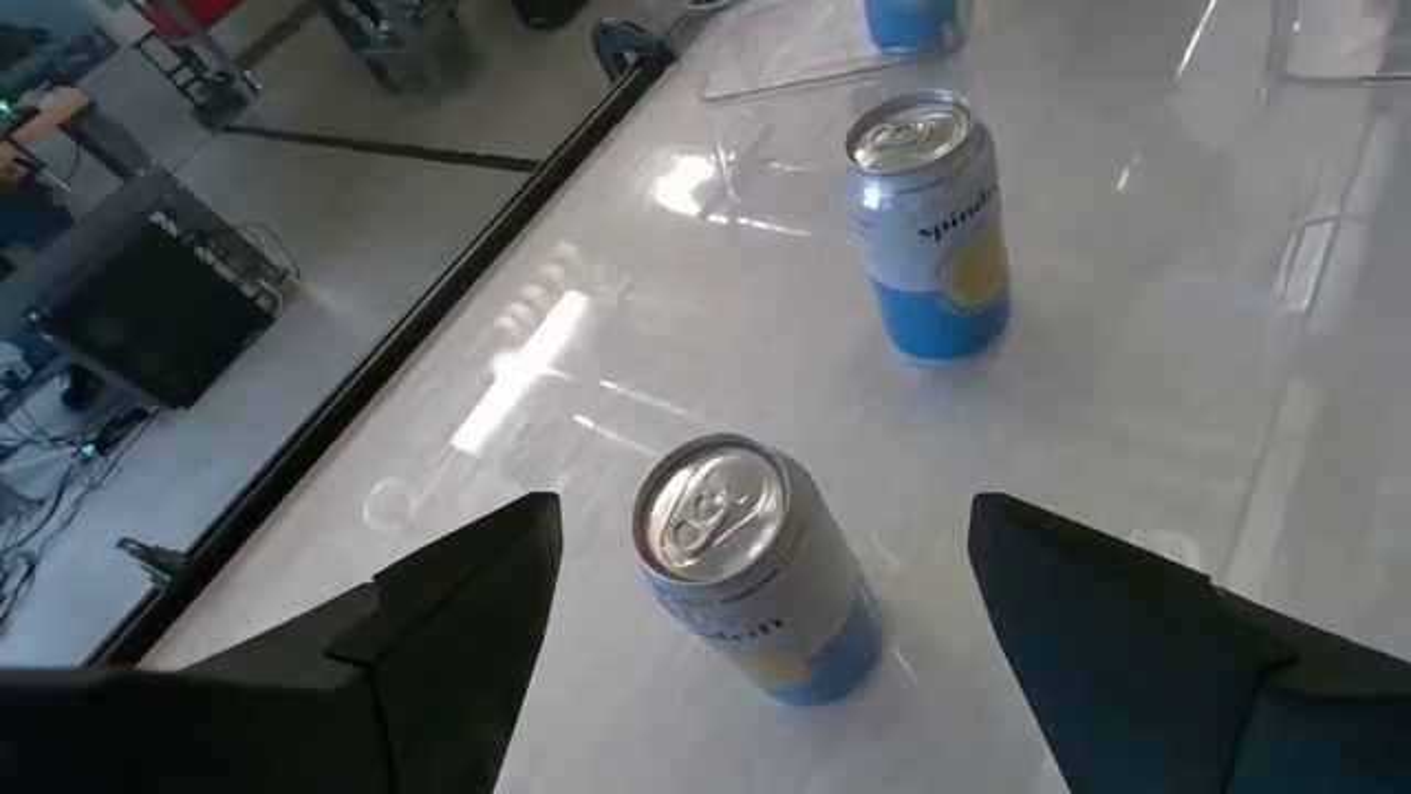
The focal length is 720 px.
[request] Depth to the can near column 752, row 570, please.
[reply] Roughly 21.2 cm
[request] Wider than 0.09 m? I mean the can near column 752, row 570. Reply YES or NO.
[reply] NO
